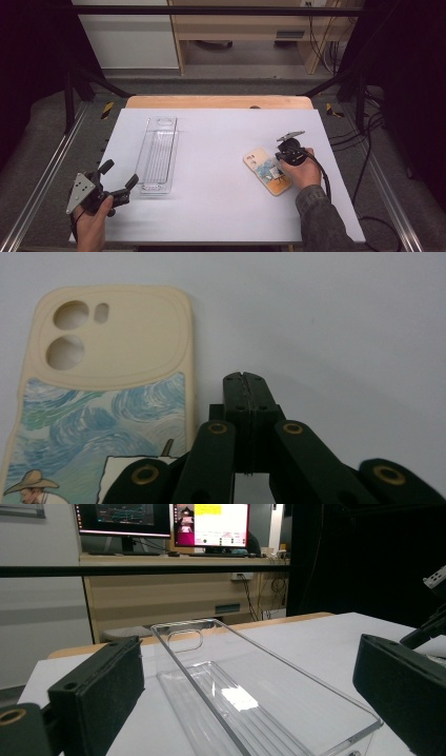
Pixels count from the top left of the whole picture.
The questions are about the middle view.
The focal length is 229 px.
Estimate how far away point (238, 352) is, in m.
0.13
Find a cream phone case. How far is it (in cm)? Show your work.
Pixel: (99, 383)
Endpoints: (18, 395), (195, 395)
Apparent span = 195 − 18 = 177 px
Physical span ≈ 8.1 cm
Distance from the camera = focal length × physical span / apparent span = 229 × 8.1 / 177 = 10.5 cm
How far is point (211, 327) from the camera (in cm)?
13.2
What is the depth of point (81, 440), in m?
0.10
